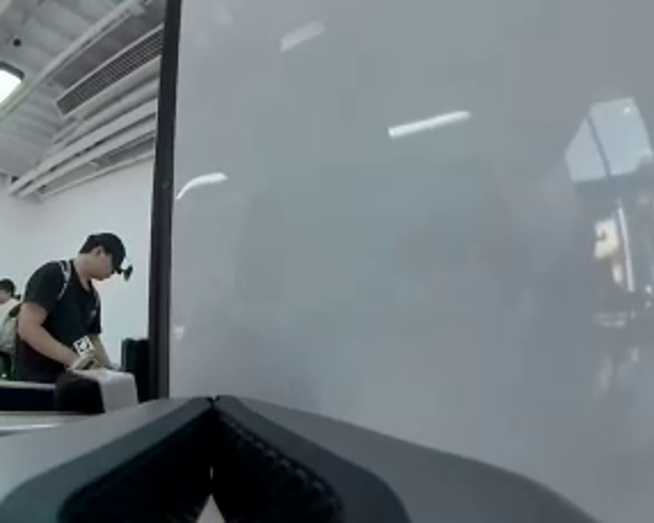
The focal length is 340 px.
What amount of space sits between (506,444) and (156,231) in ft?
0.81

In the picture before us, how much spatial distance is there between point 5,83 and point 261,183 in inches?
100.81

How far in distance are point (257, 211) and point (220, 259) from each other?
0.04m

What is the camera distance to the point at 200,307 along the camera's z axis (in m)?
0.21

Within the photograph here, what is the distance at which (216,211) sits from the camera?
0.714ft

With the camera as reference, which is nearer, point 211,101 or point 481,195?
point 481,195

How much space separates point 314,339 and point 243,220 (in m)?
0.08

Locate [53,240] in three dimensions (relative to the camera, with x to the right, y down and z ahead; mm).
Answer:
(-3065, -185, 3100)

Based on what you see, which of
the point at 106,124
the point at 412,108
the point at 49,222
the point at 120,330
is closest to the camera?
the point at 412,108

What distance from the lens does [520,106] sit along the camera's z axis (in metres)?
0.17

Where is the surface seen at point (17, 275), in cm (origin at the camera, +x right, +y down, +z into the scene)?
(-357.0, 25.2, 298.6)

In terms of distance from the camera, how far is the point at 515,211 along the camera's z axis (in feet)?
0.54

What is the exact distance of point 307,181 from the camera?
0.654 feet

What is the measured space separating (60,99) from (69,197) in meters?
1.52

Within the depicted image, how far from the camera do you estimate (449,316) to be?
0.17 meters

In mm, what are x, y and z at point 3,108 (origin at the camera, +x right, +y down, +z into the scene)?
(-2677, -1315, 1901)

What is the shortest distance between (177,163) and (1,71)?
2.40 metres

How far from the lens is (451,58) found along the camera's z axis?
0.18 m

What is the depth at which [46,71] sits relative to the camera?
5.047 feet

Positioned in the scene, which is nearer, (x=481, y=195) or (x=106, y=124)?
(x=481, y=195)

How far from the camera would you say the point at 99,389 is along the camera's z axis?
136 mm

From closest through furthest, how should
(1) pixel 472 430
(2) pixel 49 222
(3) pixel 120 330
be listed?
(1) pixel 472 430, (3) pixel 120 330, (2) pixel 49 222

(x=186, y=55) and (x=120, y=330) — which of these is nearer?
(x=186, y=55)
